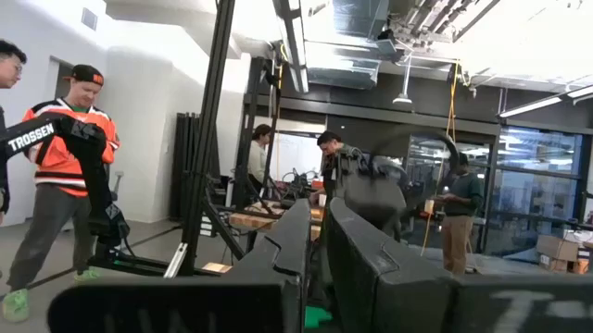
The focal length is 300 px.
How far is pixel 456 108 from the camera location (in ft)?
15.91

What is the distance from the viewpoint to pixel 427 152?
4.55 m

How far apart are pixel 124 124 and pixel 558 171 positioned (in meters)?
6.71

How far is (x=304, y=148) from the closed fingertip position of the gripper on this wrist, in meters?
4.75

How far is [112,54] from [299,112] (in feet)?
9.74

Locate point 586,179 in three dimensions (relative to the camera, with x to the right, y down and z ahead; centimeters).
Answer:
(454.6, 22.1, 465.2)

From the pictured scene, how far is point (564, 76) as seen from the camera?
13.561 ft

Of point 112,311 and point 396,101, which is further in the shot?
point 396,101

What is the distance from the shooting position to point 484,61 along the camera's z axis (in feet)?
13.49

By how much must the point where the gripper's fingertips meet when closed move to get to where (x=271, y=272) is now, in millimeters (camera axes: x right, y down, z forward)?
(-15, 2, -50)

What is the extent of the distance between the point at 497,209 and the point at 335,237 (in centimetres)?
569.9

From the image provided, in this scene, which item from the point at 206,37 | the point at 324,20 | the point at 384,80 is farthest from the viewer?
the point at 384,80

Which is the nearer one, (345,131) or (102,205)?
(102,205)

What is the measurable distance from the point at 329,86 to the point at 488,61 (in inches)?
91.30

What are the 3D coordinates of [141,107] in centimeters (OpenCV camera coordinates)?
(-226.5, -85.3, 437.2)

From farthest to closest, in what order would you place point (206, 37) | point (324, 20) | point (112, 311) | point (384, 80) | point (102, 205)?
point (384, 80) → point (206, 37) → point (324, 20) → point (102, 205) → point (112, 311)

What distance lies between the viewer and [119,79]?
4390 mm

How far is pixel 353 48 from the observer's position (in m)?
3.82

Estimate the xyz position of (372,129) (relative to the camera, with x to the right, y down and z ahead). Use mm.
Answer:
(1264, -597, 4980)

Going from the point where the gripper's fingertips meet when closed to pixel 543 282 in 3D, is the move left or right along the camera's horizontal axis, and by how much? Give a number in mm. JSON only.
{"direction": "right", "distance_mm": 19}

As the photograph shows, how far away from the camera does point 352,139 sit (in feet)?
16.44

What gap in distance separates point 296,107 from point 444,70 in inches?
95.81

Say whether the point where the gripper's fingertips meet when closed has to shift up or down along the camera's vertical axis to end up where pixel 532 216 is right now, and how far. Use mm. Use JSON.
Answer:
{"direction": "down", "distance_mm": 792}

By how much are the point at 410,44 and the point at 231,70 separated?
8.586 feet

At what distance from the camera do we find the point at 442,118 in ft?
16.03

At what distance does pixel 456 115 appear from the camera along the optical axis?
4844mm

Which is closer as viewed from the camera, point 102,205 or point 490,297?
point 490,297
